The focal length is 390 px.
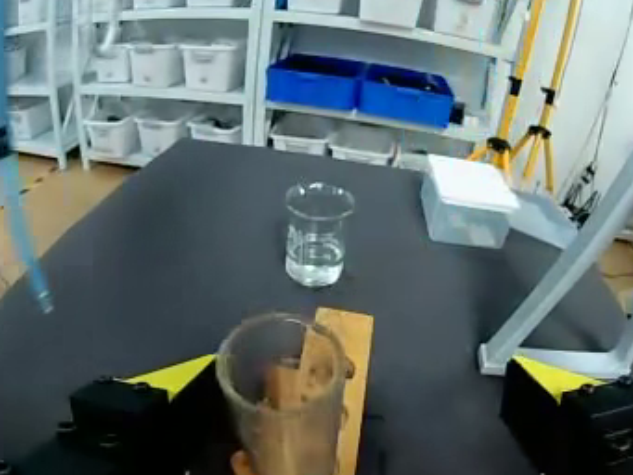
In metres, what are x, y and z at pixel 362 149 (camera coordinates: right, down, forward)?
(0.237, -0.459, 1.996)

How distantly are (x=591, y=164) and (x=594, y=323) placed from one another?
2263 millimetres

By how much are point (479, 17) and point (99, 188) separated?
2.148 metres

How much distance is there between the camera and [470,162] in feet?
1.703

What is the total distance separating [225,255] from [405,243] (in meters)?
0.208

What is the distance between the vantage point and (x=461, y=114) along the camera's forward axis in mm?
1675

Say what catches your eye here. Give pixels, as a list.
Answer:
- test tube [277, 422]

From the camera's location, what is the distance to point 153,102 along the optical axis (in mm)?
2180

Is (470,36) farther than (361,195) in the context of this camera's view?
Yes

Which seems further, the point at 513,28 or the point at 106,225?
the point at 513,28

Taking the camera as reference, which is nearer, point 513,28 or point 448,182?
point 448,182

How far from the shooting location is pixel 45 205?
5.984ft

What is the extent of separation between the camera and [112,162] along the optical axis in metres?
2.275

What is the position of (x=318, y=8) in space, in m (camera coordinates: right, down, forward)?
(-0.019, -1.018, 1.538)

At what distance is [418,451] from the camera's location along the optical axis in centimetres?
24.0

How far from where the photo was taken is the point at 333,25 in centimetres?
153.1

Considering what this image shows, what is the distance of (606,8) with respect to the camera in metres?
1.522

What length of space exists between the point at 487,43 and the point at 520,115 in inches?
27.83
